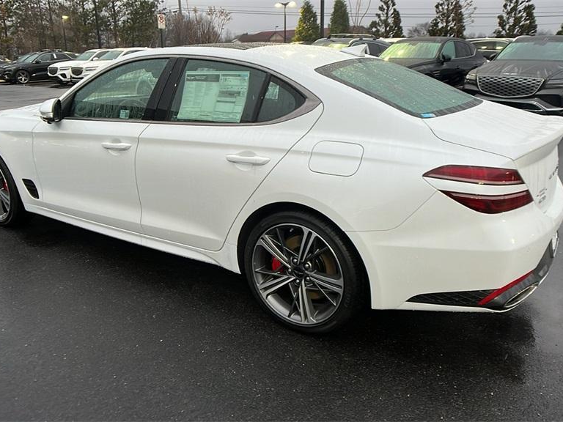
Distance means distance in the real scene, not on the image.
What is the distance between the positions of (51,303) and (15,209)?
156 cm

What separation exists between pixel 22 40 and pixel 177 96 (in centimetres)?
6135

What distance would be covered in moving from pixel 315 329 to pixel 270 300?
0.33 meters

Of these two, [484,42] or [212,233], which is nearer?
[212,233]

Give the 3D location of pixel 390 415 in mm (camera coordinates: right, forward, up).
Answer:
(498, 2303, -936)

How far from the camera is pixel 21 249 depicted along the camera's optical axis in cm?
421

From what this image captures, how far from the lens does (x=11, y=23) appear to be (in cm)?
5312

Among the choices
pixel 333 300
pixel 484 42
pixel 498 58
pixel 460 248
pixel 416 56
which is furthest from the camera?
pixel 484 42

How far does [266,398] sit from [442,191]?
1.29m

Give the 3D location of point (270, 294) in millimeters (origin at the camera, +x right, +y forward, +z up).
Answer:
(-68, 3043, -502)

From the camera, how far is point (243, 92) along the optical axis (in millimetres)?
3046

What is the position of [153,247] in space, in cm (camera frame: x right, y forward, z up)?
(-89, 350, -25)

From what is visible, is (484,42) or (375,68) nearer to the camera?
(375,68)

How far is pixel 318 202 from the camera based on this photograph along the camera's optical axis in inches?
102

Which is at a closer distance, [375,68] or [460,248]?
[460,248]

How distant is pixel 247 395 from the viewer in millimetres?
2440

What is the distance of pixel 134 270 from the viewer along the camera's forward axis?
12.5 ft

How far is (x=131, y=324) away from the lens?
3061 millimetres

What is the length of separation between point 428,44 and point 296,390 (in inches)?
488

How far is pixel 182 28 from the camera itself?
48780 millimetres

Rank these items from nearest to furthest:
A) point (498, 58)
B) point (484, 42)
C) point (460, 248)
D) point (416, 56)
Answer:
point (460, 248)
point (498, 58)
point (416, 56)
point (484, 42)

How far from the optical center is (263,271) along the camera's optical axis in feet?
9.90

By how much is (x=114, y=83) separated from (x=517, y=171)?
2.75 metres
